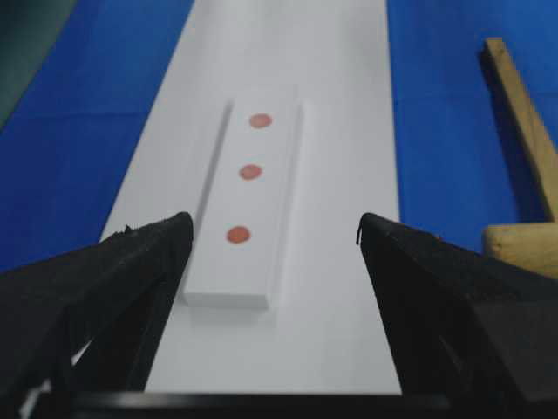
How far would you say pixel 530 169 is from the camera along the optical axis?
414 mm

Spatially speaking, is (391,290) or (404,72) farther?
(404,72)

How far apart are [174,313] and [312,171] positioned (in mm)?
155

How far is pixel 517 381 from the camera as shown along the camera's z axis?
87mm

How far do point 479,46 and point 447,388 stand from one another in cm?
47.7

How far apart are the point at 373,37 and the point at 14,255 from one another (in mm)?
385

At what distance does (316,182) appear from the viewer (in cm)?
42.7

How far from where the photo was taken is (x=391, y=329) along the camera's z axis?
0.136 m

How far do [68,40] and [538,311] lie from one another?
0.642 metres

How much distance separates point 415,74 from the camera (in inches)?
20.08

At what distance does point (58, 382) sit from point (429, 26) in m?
0.551

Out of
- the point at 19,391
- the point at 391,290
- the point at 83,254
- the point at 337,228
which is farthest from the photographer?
the point at 337,228

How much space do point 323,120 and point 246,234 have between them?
15.0 cm

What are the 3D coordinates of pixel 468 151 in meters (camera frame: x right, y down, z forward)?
(0.156, -0.043, 0.435)

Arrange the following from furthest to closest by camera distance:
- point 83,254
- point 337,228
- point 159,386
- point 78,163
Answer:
1. point 78,163
2. point 337,228
3. point 159,386
4. point 83,254

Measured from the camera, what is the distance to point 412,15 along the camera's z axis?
1.895ft

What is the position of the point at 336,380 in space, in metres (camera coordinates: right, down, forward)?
(0.038, 0.099, 0.318)

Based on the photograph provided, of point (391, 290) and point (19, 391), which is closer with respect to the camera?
point (19, 391)

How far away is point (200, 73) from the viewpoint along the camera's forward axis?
548mm

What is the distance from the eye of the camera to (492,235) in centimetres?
34.6

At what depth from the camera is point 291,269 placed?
374mm

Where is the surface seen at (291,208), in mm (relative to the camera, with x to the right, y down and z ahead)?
(16, 1, 410)
